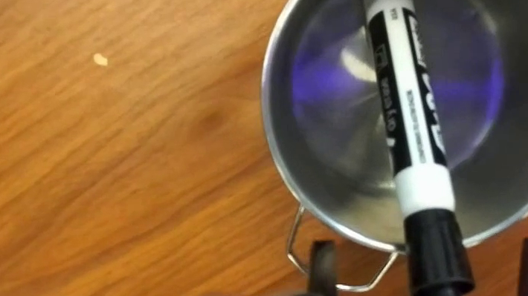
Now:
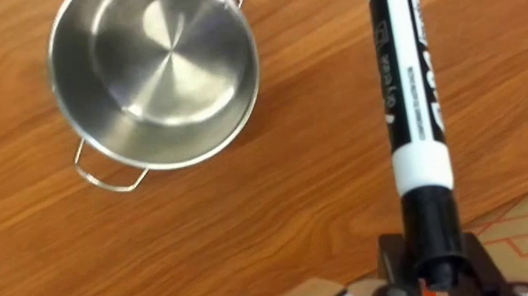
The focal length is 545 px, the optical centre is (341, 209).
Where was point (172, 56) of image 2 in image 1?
hidden
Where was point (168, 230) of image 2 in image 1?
out of view
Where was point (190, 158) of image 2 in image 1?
hidden
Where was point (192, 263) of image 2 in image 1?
out of view
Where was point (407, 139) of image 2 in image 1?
moved
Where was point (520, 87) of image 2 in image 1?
out of view
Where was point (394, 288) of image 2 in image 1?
on the gripper
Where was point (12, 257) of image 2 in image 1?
out of view
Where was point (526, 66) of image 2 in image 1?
out of view
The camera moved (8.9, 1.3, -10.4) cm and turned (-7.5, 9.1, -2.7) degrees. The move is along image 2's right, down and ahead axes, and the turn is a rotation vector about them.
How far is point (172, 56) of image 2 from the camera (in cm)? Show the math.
Same point in image 1: hidden, so can't triangulate
Estimated depth ~ 32.0 cm
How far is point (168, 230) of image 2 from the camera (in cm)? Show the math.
Same point in image 1: out of view, so can't triangulate
Estimated depth ~ 36.5 cm
